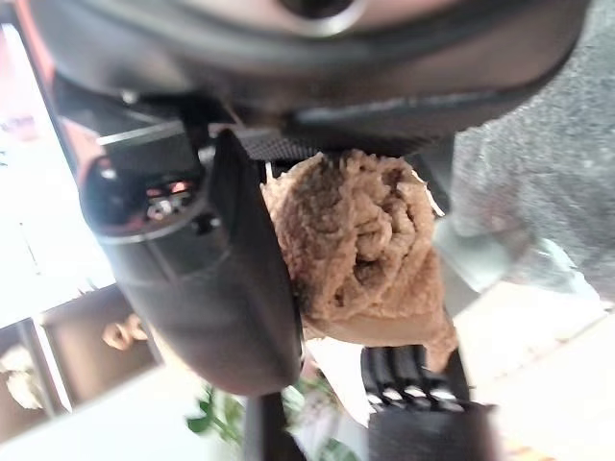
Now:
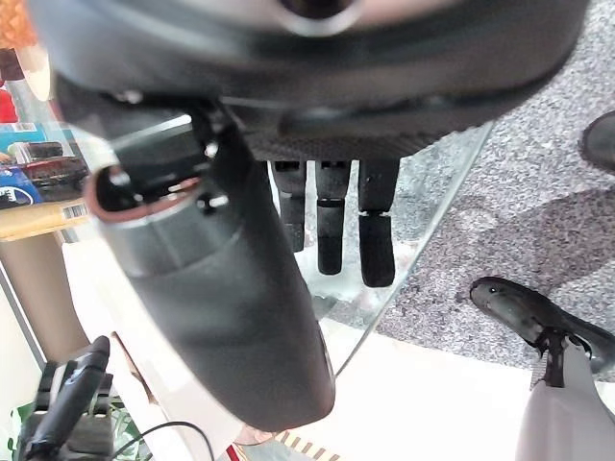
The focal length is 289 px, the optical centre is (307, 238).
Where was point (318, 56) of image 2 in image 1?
on the gripper
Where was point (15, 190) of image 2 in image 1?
hidden
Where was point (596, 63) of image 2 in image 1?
out of view
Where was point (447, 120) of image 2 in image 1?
on the gripper
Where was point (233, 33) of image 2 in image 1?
on the gripper
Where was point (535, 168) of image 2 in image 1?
out of view
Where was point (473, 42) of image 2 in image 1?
on the gripper
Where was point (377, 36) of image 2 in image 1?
on the gripper
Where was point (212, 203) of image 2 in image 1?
moved
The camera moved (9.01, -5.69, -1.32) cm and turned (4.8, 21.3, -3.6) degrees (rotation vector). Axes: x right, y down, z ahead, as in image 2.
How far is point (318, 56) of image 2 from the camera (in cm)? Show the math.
In image 1: it moves with the camera, so can't triangulate
Depth ≈ 4.2 cm
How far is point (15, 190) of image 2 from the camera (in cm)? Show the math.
In image 1: hidden, so can't triangulate
Depth ≈ 41.3 cm
